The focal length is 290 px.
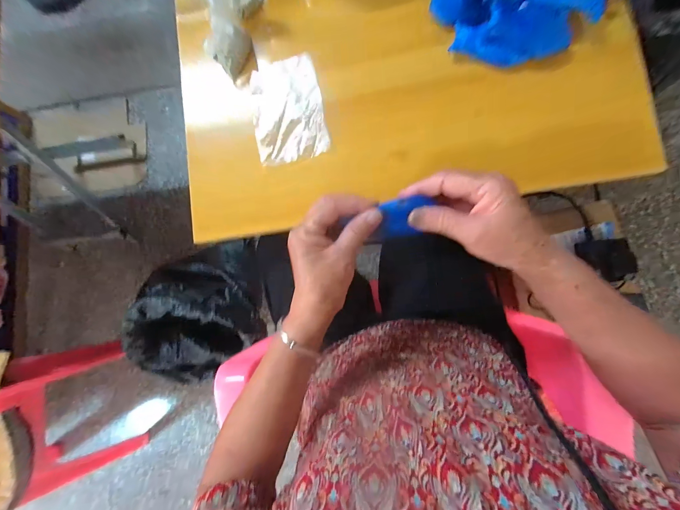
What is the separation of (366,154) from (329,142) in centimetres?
5.3

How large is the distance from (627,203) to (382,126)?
2.657 ft

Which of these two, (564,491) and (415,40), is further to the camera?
(415,40)

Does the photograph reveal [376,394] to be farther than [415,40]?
No

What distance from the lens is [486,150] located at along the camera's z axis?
35.9 cm

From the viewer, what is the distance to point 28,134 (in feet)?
3.309

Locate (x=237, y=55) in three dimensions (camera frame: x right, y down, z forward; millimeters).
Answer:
(-146, -284, 409)

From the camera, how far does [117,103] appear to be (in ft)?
3.958

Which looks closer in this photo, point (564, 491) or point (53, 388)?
point (564, 491)

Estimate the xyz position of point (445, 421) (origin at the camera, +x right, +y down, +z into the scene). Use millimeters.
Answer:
(92, 146, 253)

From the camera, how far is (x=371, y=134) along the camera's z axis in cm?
38.9

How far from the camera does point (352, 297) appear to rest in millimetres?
557

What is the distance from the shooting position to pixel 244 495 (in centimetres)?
25.4

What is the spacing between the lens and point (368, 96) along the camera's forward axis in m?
0.384

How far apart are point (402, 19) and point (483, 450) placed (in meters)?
0.505

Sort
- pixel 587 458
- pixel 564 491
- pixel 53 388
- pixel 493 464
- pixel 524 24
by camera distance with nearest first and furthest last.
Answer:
1. pixel 564 491
2. pixel 493 464
3. pixel 587 458
4. pixel 524 24
5. pixel 53 388

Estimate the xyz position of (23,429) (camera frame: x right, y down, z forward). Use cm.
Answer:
(-70.0, 38.7, 63.9)

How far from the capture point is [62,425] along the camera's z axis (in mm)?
994

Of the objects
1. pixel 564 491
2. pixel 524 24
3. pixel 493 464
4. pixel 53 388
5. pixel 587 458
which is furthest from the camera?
pixel 53 388

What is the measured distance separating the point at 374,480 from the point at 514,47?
0.484 meters

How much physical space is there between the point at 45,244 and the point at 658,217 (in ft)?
6.219

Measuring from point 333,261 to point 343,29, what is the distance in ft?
1.185

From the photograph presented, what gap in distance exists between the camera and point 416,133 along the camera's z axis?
378mm
